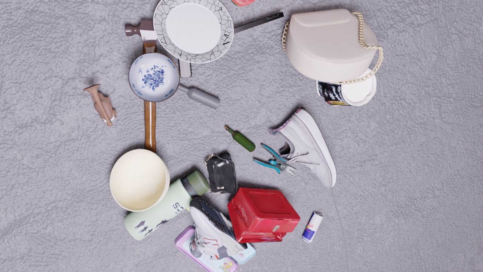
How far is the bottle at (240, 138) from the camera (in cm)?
94.5
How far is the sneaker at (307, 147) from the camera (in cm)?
98.1
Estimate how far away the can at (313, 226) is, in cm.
108.0
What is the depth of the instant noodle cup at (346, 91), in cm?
94.0
